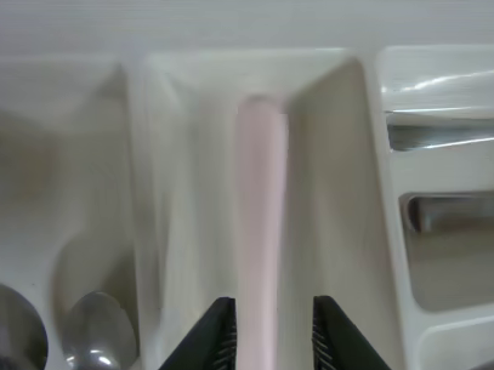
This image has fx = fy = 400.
Input: what correction lines the end effector up with the spoon located at <97, 340>? horizontal and vertical
Roughly is fine.
Output: 7 centimeters left; 5 centimeters down
Input: Measured only along the gripper's pointing direction, how far away from the fingertips is the spoon located at <97, 340>? Roughly is fine.
Output: 4 centimeters
